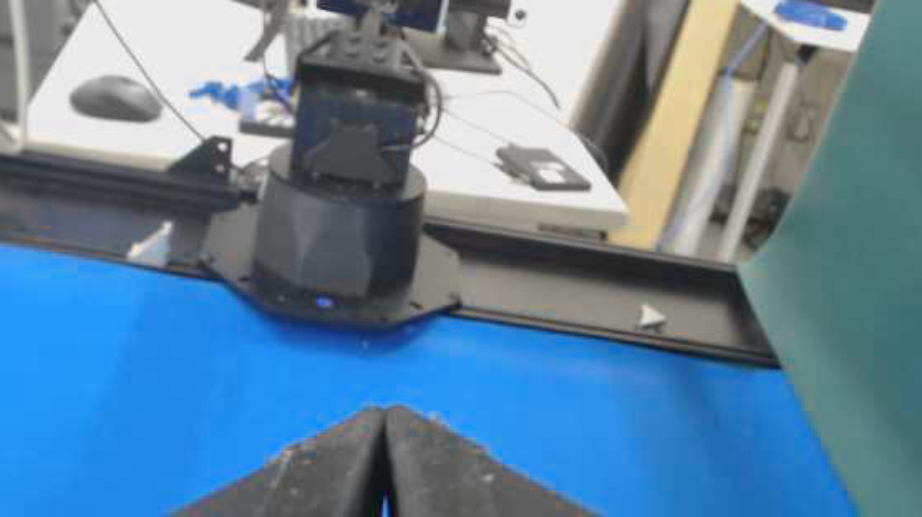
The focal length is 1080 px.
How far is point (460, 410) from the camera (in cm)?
71.2
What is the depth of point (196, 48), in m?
1.343
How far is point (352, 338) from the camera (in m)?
0.762
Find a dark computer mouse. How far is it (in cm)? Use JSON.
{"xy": [116, 98], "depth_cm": 113.1}
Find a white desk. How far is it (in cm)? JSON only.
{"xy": [199, 62], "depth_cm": 130.2}
